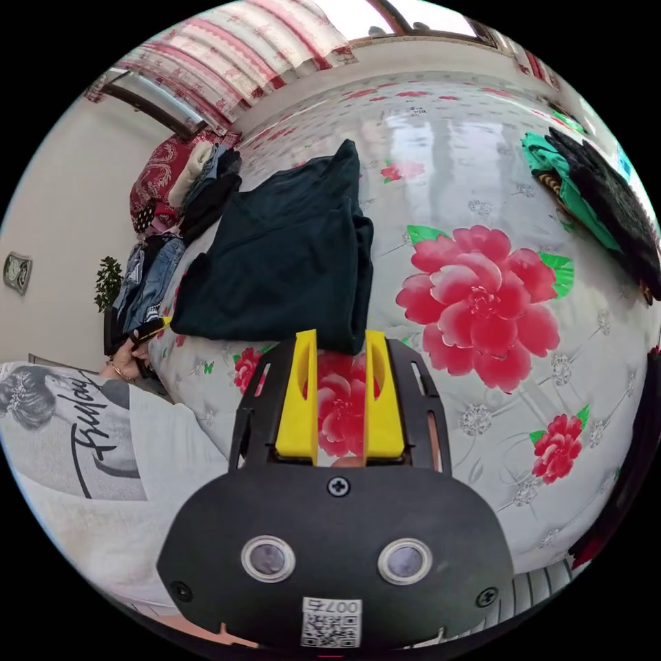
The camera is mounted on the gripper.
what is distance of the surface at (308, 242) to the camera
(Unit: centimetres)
29.7 cm
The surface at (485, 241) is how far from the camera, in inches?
7.2 in
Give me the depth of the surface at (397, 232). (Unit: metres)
0.240 m
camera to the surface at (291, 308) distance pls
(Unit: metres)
0.271 m
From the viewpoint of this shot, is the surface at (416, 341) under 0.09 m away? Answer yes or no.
No
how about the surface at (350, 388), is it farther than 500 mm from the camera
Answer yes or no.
No
